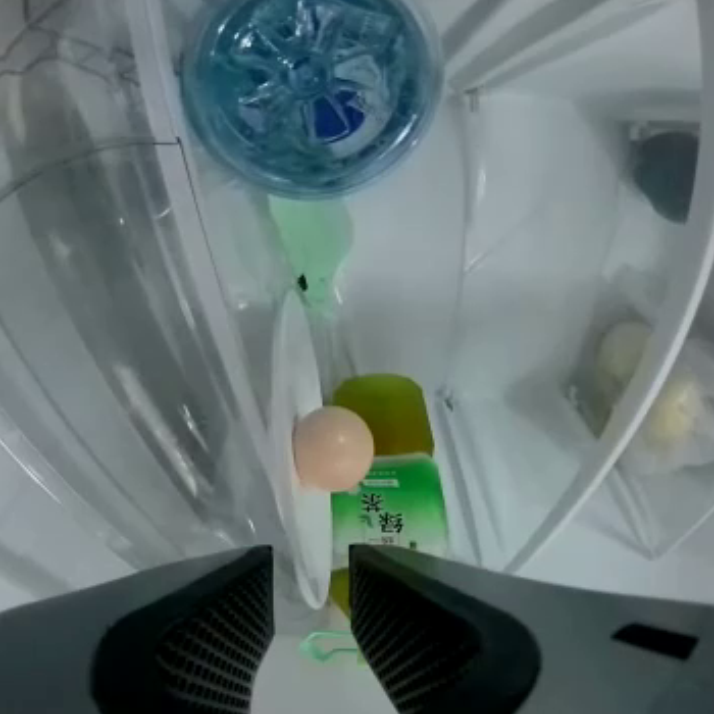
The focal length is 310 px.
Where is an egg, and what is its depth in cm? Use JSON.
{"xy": [329, 447], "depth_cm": 13.9}
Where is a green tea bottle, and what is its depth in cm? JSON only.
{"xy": [388, 490], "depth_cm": 23.5}
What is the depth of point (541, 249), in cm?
30.4
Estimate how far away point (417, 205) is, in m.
0.29
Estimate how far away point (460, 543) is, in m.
0.29
